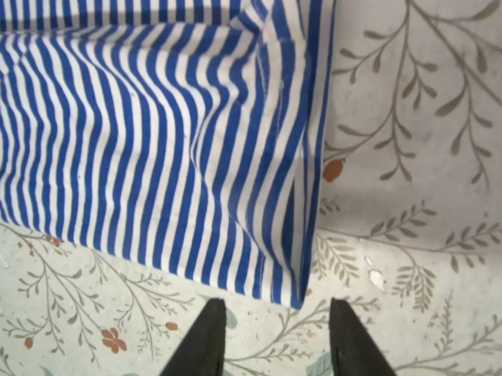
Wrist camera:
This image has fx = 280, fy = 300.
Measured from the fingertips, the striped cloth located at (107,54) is 0.135 meters away.
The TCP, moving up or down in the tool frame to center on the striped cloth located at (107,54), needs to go 0.070 meters up.
